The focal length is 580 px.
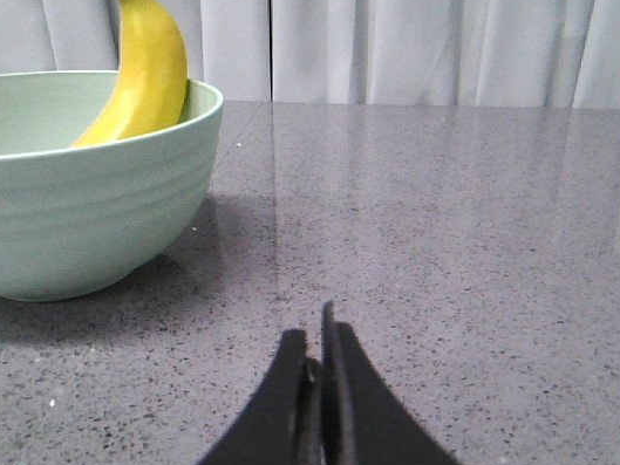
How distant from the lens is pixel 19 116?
0.386m

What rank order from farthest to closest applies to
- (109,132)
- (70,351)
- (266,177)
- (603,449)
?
(266,177) → (109,132) → (70,351) → (603,449)

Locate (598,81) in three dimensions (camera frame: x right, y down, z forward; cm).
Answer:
(35.2, -18.5, 70.7)

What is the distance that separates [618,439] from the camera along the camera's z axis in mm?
224

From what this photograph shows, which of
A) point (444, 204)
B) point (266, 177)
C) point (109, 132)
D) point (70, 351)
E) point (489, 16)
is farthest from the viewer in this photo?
point (489, 16)

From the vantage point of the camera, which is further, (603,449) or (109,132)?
(109,132)

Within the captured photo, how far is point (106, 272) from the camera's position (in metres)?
0.283

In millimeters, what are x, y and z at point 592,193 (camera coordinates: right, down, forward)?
(222, -31, 458)

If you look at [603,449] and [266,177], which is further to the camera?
[266,177]

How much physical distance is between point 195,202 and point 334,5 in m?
0.473

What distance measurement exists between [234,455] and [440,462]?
0.081ft

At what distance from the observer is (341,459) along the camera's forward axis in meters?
0.077

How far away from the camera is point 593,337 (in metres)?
0.282

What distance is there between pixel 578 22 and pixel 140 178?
624mm

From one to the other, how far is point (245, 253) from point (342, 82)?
1.426ft

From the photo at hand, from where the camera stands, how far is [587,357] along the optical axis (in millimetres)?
269

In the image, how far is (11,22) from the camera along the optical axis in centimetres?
73.5

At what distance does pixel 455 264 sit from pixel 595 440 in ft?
0.466

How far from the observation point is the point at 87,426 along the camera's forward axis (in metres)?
0.228

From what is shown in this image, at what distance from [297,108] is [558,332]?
0.500 metres

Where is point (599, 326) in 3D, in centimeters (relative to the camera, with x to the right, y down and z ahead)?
(14.4, 4.6, 29.2)

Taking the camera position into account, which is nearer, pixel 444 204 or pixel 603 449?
pixel 603 449

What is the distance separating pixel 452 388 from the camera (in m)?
0.250
